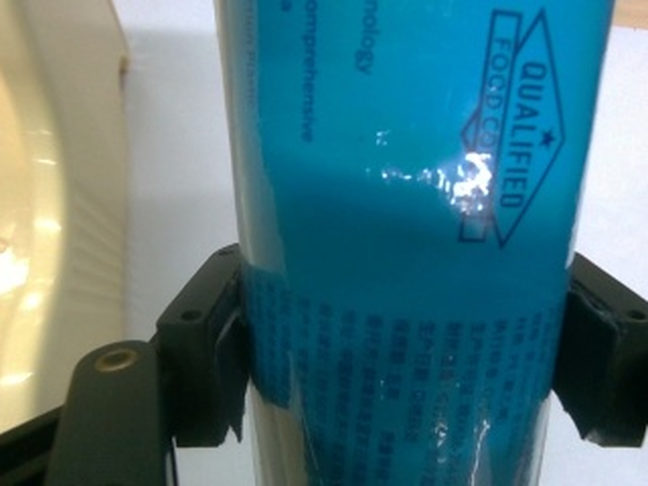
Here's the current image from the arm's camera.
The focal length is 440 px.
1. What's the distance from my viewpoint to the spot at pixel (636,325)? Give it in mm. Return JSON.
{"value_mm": 66}
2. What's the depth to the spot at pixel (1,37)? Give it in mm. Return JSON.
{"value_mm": 135}
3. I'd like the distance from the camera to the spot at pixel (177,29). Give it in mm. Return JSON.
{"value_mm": 317}
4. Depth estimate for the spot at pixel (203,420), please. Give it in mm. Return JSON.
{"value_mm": 73}
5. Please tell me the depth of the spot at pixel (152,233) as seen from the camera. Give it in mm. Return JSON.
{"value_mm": 292}
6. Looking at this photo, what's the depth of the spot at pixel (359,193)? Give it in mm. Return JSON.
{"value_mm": 58}
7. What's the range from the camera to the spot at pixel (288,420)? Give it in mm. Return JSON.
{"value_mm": 73}
